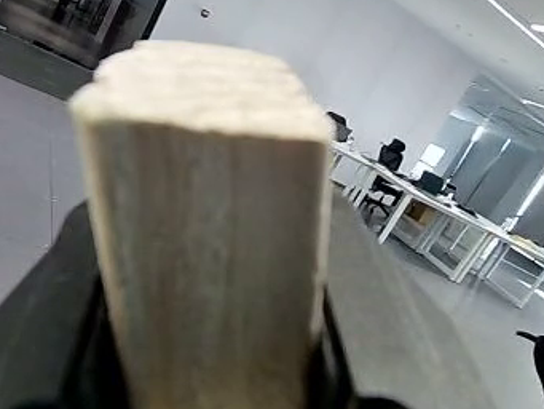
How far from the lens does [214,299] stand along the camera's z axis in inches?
2.26

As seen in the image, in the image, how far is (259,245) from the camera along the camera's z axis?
56 millimetres

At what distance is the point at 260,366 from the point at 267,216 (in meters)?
0.019

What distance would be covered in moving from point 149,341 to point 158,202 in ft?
0.058

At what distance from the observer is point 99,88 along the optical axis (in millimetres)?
55

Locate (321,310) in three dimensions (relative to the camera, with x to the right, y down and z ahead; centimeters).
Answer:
(0.6, 1.3, 6.1)

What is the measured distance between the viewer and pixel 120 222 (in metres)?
0.055

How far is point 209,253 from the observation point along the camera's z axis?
0.056 metres

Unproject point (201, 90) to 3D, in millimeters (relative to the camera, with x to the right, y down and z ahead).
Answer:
(-9, -14, 58)

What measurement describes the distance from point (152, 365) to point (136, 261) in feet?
0.046

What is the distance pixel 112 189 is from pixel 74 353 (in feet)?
0.063

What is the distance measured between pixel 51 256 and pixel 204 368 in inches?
1.01

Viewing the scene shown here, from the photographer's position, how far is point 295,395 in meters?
0.063

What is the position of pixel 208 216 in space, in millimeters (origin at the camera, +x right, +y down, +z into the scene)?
(-7, 1, 55)

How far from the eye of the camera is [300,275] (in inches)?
2.26

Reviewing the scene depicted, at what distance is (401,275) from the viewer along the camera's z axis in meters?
0.067

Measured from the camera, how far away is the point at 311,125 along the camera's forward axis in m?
0.054
